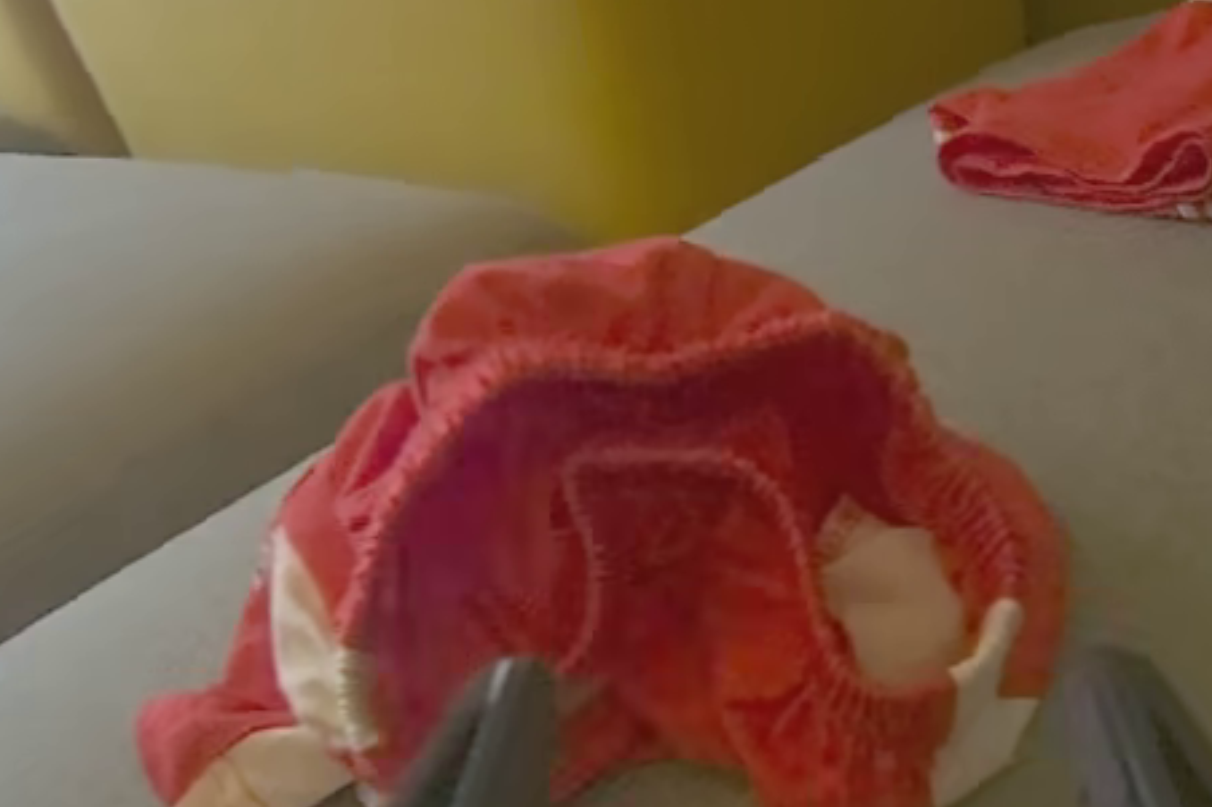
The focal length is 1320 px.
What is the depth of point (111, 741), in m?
0.334
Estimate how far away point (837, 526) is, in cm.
26.1
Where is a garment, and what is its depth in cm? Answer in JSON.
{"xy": [658, 500], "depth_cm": 25.2}
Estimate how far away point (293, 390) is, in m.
0.673
